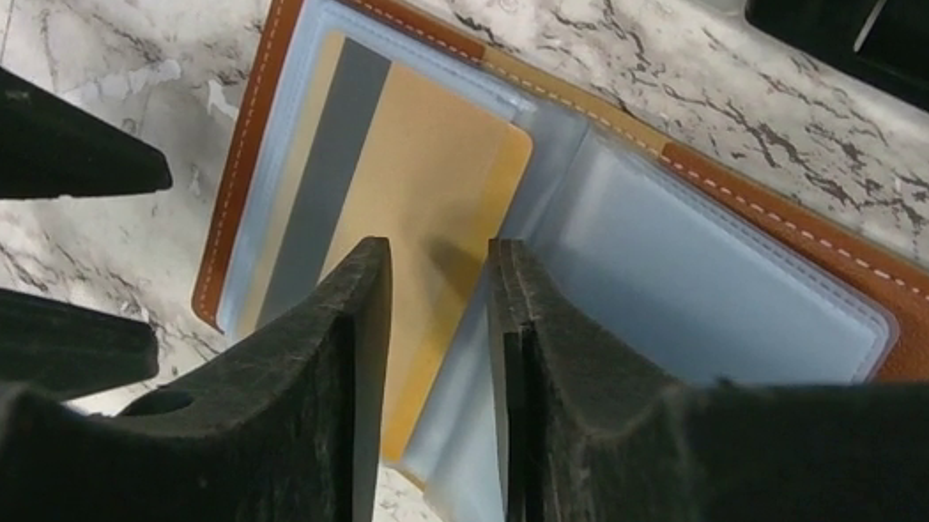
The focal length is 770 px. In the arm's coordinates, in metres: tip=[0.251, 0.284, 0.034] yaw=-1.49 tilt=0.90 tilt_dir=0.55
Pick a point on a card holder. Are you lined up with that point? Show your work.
Card holder: at (818, 241)
Going straight down, the gripper lands at: (469, 241)
Gap right in the image ≈ 0.066 m
Gap up in the image ≈ 0.005 m
Image right, in the arm's axes = (cos(yaw), sin(yaw)) = (cos(-1.49), sin(-1.49)) = (0.081, -0.997)
Image up, in the arm's axes = (-sin(yaw), cos(yaw)) = (0.997, 0.081)
Move = gap right × image right + gap up × image up = 0.066 × (0.081, -0.997) + 0.005 × (0.997, 0.081) = (0.010, -0.065) m
Goal = tip + move = (0.251, 0.284) + (0.010, -0.065) = (0.261, 0.219) m
Distance to move = √(0.010² + (-0.065)²) = 0.066 m
Lined up (within 0.02 m)? 0.066 ≥ 0.02, so no
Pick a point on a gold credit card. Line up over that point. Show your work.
Gold credit card: at (437, 179)
Going straight down, the gripper lands at: (469, 241)
Gap right in the image ≈ -0.007 m
Gap up in the image ≈ 0.013 m
Image right, in the arm's axes = (cos(yaw), sin(yaw)) = (cos(-1.49), sin(-1.49)) = (0.081, -0.997)
Image up, in the arm's axes = (-sin(yaw), cos(yaw)) = (0.997, 0.081)
Move = gap right × image right + gap up × image up = -0.007 × (0.081, -0.997) + 0.013 × (0.997, 0.081) = (0.012, 0.008) m
Goal = tip + move = (0.251, 0.284) + (0.012, 0.008) = (0.263, 0.292) m
Distance to move = √(0.012² + 0.008²) = 0.014 m
Lined up before the move (within 0.02 m)? 0.014 < 0.02, so yes
